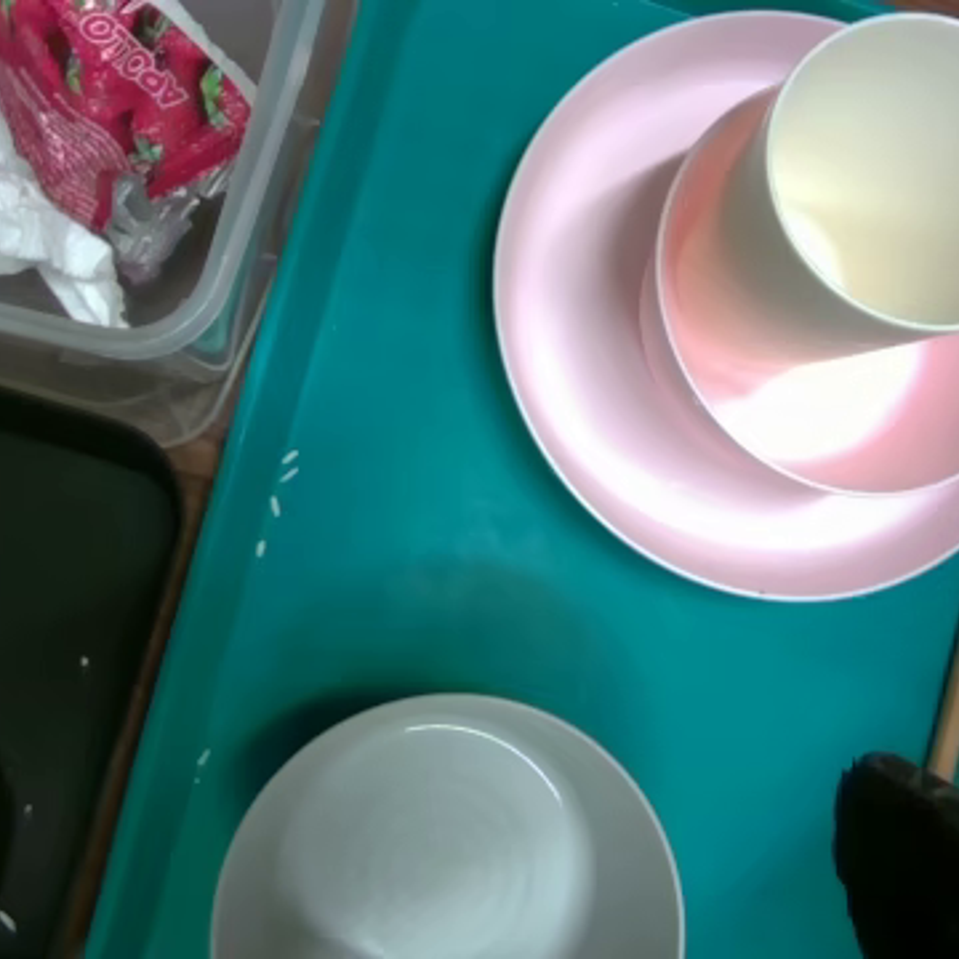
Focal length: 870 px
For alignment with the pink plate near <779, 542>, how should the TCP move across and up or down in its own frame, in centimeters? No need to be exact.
Move the gripper 11 cm to the right and 6 cm down.

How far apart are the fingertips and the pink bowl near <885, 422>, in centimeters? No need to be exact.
My estimate: 24 cm.

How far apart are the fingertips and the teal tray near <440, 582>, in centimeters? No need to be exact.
My estimate: 18 cm.

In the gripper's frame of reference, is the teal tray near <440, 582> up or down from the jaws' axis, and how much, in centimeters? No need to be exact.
In gripper coordinates, the vertical correction needed to align with the teal tray near <440, 582> is 7 cm down.

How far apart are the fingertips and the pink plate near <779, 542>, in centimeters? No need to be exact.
My estimate: 21 cm.

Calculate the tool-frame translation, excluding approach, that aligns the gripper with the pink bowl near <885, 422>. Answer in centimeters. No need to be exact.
To line the gripper up with the pink bowl near <885, 422> in its own frame, it should move 15 cm to the right and 3 cm down.

